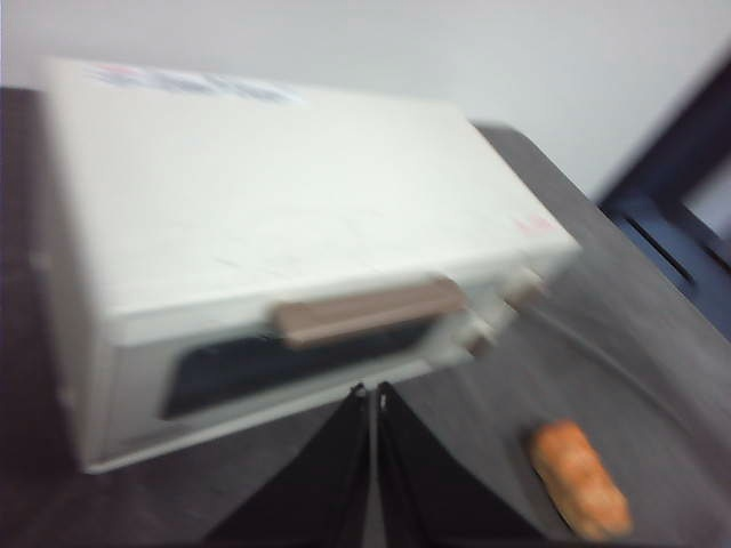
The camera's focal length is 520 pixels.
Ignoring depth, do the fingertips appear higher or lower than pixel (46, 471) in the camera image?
In the camera image, the fingertips appear higher than pixel (46, 471).
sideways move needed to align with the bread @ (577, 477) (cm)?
Roughly 19.0cm right.
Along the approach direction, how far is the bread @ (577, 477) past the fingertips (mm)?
Roughly 288mm.
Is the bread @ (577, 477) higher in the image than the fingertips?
No.
